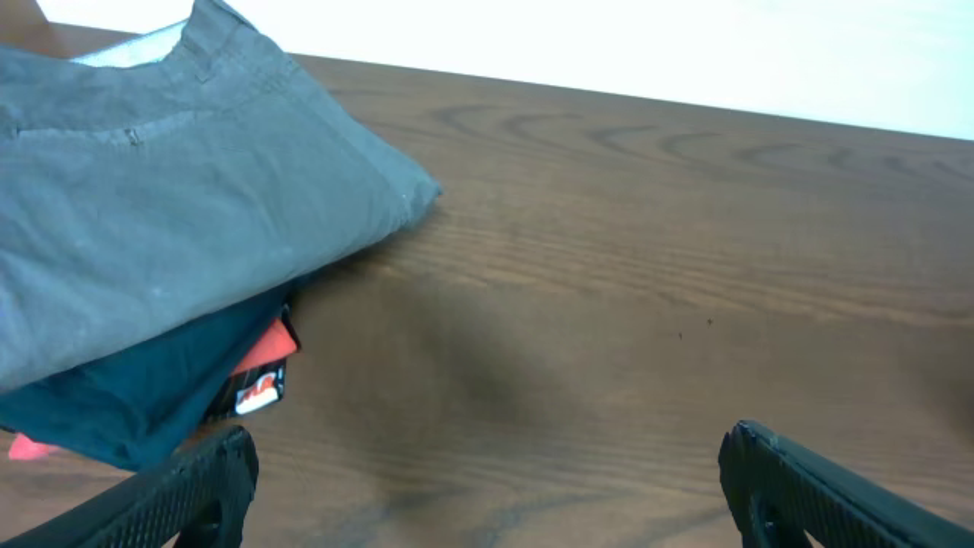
Prompt: The grey shorts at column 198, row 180 within 52 centimeters of the fingers' ends? Format: JSON
Response: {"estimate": true}

